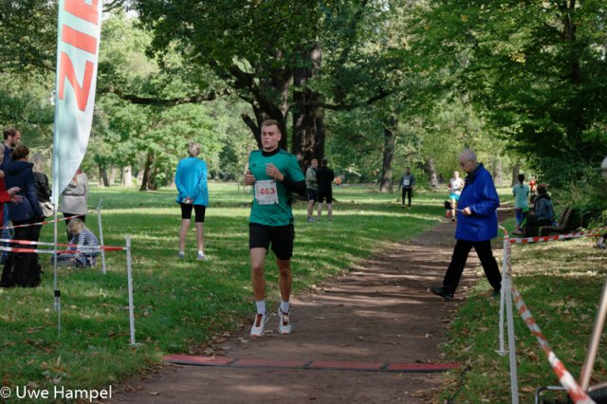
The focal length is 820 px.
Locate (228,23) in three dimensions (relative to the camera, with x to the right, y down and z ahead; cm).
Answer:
(-135, -320, 1477)

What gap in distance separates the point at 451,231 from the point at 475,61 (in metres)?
7.70

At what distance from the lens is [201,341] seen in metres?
8.39

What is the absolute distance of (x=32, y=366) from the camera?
6492 millimetres

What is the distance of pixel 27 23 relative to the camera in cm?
2894

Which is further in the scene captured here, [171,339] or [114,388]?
[171,339]

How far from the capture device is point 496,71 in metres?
27.9

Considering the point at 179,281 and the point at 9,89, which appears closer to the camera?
the point at 179,281

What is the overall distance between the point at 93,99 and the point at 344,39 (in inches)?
598

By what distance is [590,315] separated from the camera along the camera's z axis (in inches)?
360

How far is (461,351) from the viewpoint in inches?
306

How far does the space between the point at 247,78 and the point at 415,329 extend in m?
25.3

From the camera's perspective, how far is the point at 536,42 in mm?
26297

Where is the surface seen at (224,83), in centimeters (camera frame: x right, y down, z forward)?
(-339, -506, 3534)

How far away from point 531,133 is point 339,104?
1210cm

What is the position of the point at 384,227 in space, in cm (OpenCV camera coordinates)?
(245, 76, 2488)

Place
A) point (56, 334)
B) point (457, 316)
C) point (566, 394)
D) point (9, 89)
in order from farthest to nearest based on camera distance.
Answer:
point (9, 89), point (457, 316), point (56, 334), point (566, 394)

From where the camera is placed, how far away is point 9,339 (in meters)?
7.50

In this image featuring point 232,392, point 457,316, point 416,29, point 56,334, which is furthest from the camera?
point 416,29

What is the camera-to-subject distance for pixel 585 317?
29.7ft

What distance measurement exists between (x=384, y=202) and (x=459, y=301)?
34.2 metres

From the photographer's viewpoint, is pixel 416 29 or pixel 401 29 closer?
pixel 416 29

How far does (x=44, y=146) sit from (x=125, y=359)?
6271 cm
